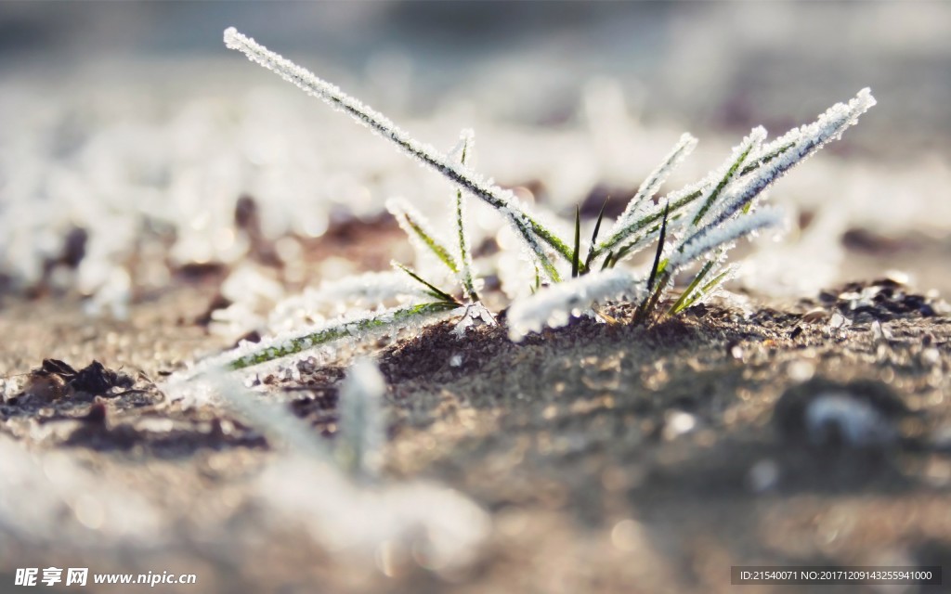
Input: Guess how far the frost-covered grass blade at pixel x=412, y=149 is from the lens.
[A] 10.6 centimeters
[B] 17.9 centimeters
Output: [B]
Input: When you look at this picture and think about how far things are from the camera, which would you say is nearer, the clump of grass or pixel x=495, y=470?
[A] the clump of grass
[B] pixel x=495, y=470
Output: [B]
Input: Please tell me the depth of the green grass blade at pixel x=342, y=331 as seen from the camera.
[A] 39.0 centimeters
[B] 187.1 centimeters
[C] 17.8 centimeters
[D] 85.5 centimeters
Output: [C]
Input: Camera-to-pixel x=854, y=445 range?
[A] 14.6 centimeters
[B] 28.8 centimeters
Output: [A]
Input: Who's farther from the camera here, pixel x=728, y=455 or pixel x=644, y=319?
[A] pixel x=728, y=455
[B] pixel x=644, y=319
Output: [B]
